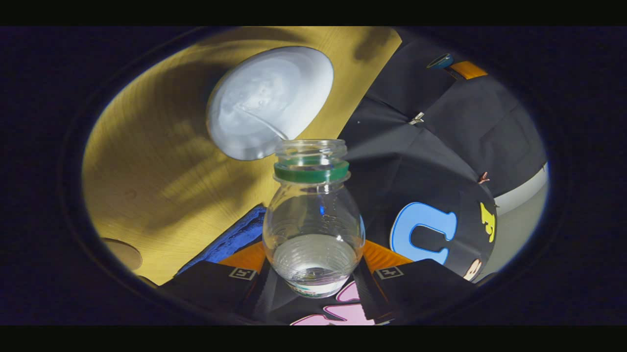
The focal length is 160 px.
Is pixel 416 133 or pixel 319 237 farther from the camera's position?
pixel 416 133

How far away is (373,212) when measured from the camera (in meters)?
0.46

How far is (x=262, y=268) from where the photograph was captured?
0.08 m

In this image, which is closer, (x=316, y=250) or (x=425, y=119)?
(x=316, y=250)

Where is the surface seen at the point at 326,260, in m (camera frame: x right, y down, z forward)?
(0.007, 0.054, 0.079)

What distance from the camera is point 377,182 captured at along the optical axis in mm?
537

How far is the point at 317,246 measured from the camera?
0.08 metres

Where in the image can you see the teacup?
(266, 100)

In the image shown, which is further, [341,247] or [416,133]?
[416,133]

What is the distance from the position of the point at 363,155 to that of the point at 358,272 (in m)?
0.45

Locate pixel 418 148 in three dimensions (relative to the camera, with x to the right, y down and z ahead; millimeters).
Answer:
(375, -130, 464)

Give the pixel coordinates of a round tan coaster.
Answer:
(122, 254)

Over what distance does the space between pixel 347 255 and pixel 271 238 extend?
0.154 ft

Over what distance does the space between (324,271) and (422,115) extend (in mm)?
668

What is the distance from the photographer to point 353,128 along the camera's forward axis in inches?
20.05

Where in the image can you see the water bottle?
(313,220)

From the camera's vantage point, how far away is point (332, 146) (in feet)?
0.25

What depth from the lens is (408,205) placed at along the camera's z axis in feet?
1.51

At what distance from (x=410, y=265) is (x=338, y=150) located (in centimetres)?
9.0

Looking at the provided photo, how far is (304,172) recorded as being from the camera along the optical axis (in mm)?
75
